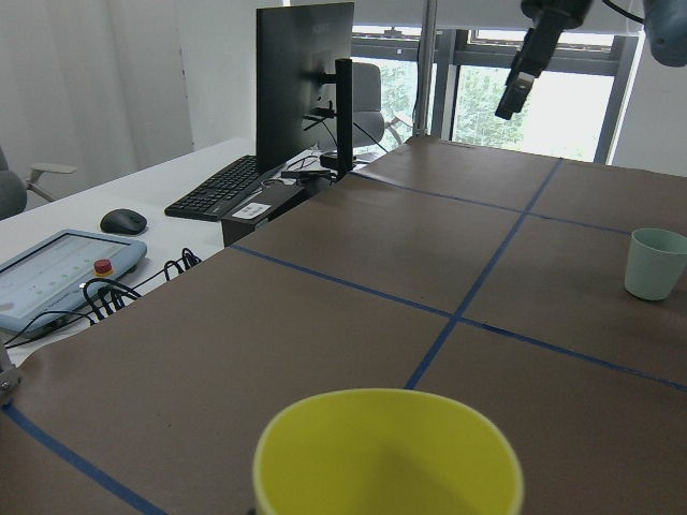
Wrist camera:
I want the one farther from the camera, the surface at column 430, row 300 or the surface at column 271, row 193.
The surface at column 271, row 193
From the camera, how far is the surface at column 223, row 456 in centimeters? Round it. Don't use digits.
Forty-seven centimetres
The surface at column 424, row 126 is it farther from camera than the surface at column 55, row 233?
Yes
